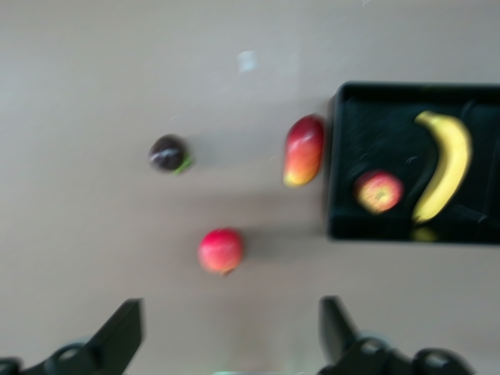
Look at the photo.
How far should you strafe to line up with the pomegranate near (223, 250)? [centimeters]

4.1 cm to the left.

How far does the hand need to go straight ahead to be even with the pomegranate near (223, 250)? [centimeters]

35.2 cm.

